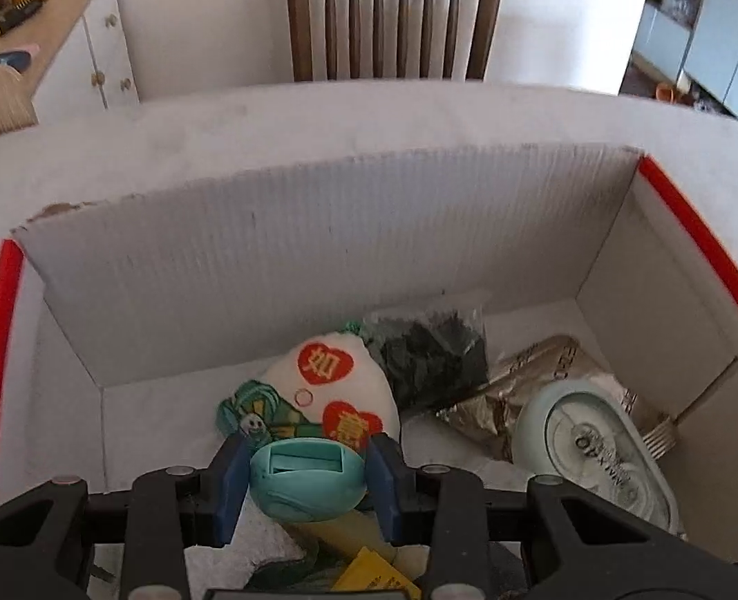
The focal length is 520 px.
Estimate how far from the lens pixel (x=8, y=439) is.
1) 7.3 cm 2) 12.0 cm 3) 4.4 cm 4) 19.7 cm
2
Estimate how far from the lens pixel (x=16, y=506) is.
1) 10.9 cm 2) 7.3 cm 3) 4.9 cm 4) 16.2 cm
2
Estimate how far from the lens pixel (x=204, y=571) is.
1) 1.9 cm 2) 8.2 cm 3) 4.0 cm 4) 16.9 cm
4
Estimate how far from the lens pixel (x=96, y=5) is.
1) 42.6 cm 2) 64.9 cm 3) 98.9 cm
2
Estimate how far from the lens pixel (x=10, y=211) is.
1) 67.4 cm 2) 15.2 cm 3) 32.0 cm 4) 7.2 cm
3
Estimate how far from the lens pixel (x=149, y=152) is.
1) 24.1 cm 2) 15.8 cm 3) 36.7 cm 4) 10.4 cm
3
